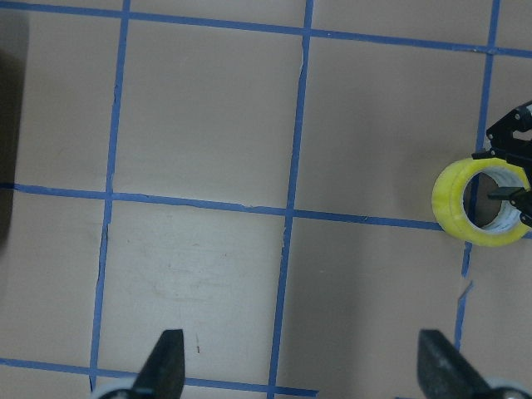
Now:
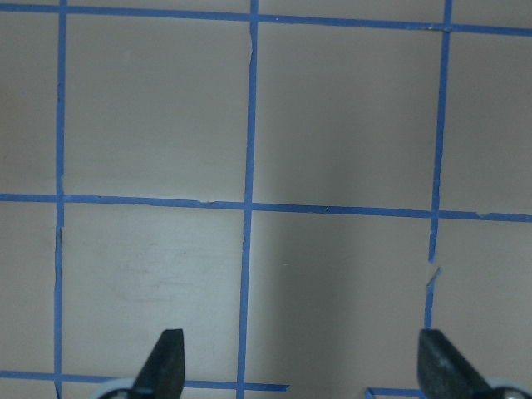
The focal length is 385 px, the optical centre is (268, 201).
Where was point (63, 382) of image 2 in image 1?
[98, 377]
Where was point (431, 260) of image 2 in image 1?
[464, 274]
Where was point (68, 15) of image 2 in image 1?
[130, 20]
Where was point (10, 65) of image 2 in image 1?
[68, 65]
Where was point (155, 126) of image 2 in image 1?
[204, 131]
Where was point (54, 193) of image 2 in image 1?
[103, 190]
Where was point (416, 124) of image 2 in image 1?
[456, 141]
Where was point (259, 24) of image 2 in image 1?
[312, 38]
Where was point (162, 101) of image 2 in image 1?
[212, 108]
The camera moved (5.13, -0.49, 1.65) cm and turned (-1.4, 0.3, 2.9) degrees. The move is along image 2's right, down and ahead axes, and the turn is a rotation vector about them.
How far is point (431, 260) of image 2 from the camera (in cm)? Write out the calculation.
Same point in image 1: (464, 274)
Lens distortion: small
With the camera's turn undone = (464, 274) rotated by (1.4, -0.3, -2.9) degrees = (464, 254)
Shift in x = 464 - 431 = 33 px
Pixels from centre = 464 - 268 = 196 px
Depth = (focal length · move right - pixels from centre · move ahead) / shift = (385 · 5.13 - 196 · 1.65) / 33 = (1975.05 - 323.4) / 33 = 1651.65 / 33 = 50.1 cm
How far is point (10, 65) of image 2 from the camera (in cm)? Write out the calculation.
Same point in image 1: (68, 65)
Lens distortion: small
With the camera's turn undone = (68, 65) rotated by (1.4, -0.3, -2.9) degrees = (57, 64)
Shift in x = 57 - 10 = 47 px
Pixels from centre = 57 - 268 = -211 px
Depth = (focal length · move right - pixels from centre · move ahead) / shift = (385 · 5.13 - (-211) · 1.65) / 47 = (1975.05 - (-348.15)) / 47 = 2323.2 / 47 = 49.4 cm
